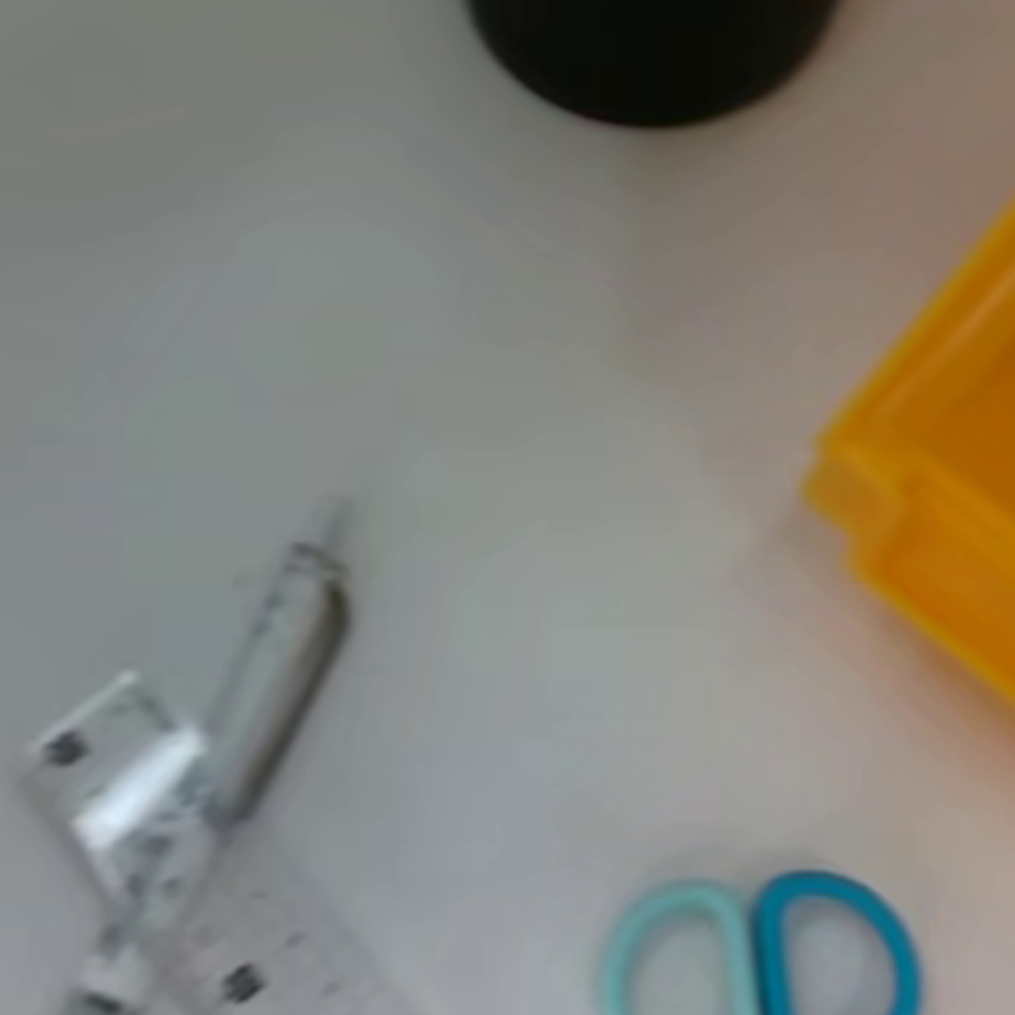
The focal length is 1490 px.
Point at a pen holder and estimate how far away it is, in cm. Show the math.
Position in the image: (654, 11)
Edge pixels: (481, 38), (820, 38)
Size in the image = 820 − 481 = 339 px
Actual size ≈ 6.7 cm
Distance from the camera = focal length × actual size / size in the image = 1490 × 6.7 / 339 = 29.4 cm
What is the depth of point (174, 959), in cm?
25.0
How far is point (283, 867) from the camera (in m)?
0.256
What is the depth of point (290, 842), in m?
0.260
